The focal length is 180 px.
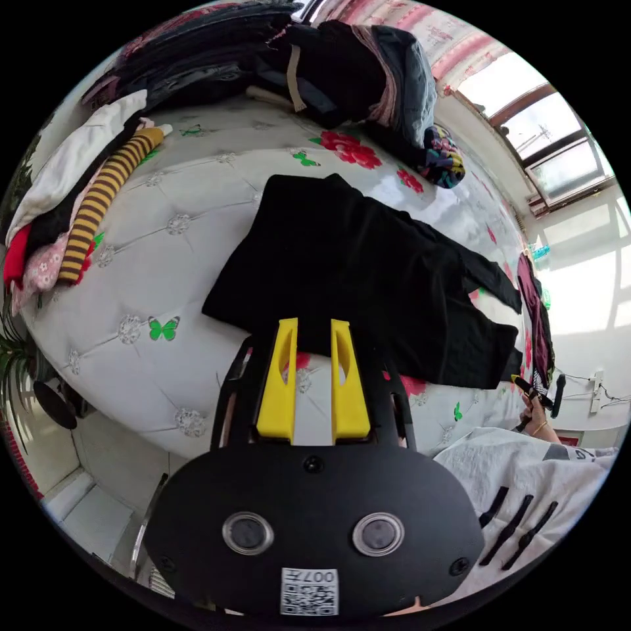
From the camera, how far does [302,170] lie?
26.0 centimetres

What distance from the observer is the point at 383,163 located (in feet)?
1.110

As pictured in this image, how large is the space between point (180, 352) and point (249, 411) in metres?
0.163

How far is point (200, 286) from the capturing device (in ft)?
0.618

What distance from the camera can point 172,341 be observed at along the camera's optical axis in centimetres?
16.8

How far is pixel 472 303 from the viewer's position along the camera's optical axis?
33.3 centimetres

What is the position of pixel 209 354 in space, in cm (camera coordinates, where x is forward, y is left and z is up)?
(18.0, 12.0, -3.7)

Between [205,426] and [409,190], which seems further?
[409,190]

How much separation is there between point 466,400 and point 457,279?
0.257 metres

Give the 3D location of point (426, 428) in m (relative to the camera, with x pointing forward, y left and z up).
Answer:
(0.249, -0.182, -0.181)

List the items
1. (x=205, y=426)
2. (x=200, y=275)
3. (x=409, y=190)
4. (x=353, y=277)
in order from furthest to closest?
(x=409, y=190) → (x=353, y=277) → (x=200, y=275) → (x=205, y=426)

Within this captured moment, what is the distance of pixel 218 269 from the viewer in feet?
0.650

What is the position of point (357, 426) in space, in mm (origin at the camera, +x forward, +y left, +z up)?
(62, -15, -40)

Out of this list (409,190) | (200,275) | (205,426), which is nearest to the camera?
(205,426)

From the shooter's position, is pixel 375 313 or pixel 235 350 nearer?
pixel 235 350

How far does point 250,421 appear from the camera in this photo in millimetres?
62

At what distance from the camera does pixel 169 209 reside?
0.183 meters

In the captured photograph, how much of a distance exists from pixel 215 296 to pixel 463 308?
435 mm

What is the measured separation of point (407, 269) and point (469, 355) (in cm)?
23.9

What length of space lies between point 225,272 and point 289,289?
0.079 metres

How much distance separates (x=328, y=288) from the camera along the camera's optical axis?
22.9cm

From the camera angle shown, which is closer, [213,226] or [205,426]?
[205,426]

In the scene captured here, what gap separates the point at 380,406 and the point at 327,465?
3.4 cm
